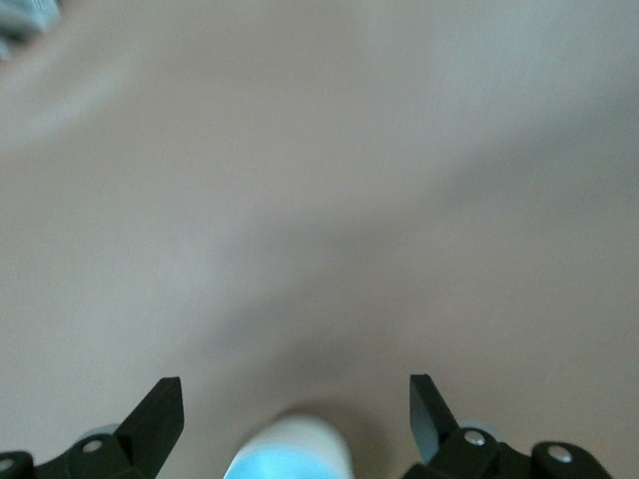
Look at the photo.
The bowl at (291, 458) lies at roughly 31.7 cm from the camera.
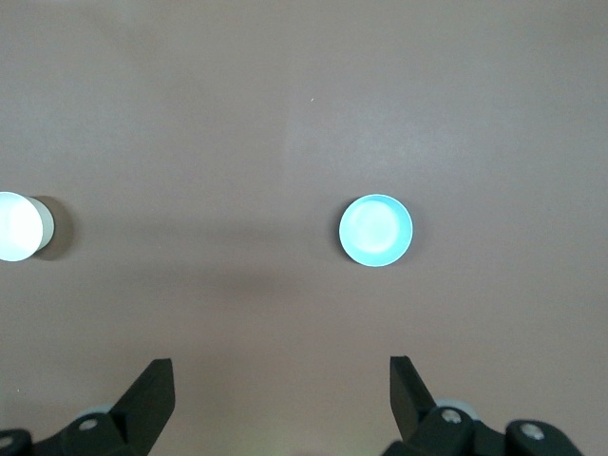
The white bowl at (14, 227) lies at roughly 61.1 cm from the camera.
